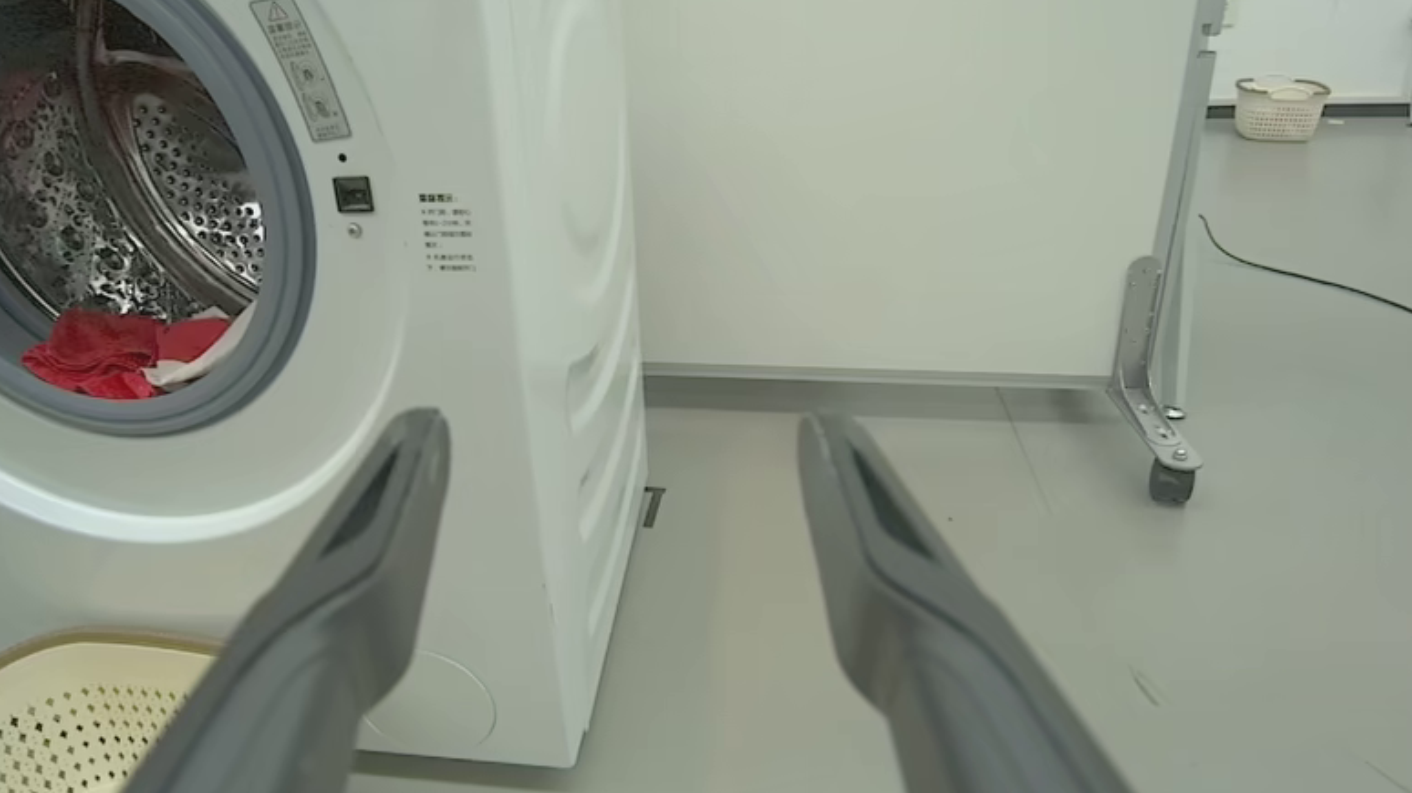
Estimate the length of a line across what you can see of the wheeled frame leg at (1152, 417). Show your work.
Actual span ~ 25.7 cm
Opposite edges: (1127, 278), (1168, 504)
Span in pixels = sqrt((1168 - 1127)**2 + (504 - 278)**2) = 230 px
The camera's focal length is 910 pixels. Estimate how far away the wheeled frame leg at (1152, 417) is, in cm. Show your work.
Distance from the camera = focal length * actual span / span in pixels = 910 * 25.7 / 230 = 101.7 cm
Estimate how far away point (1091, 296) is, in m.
1.026
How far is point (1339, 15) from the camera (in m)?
2.249
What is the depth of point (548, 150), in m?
0.550
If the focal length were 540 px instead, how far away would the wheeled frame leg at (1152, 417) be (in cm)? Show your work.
Distance from the camera = focal length * actual span / span in pixels = 540 * 25.7 / 230 = 60.3 cm
